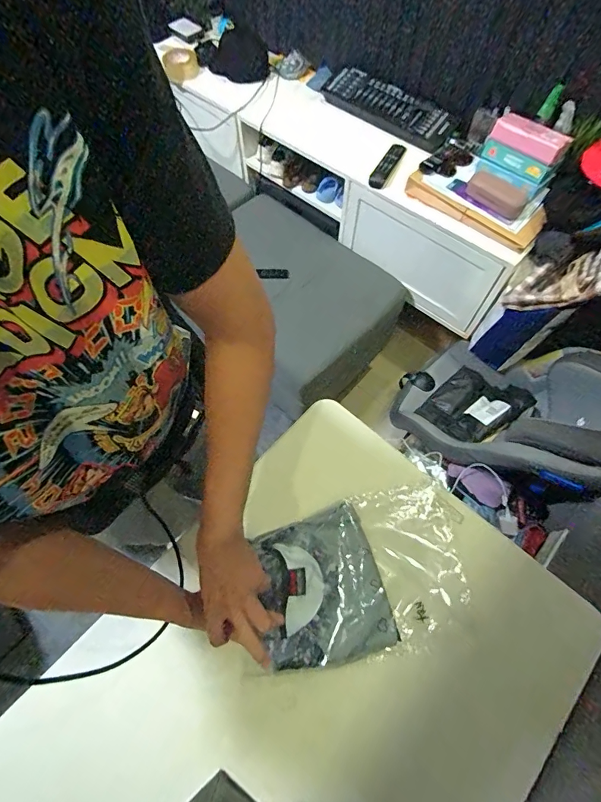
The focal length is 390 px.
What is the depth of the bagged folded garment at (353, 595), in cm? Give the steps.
Edge pixels: (257, 558), (462, 521)
Physical size: about 32.4 cm
Size in the image = sqrt((462 - 257)^2 + (558 - 521)^2) = 208 px
Distance from the camera = focal length * physical size / size in the image = 390 * 32.4 / 208 = 60.8 cm
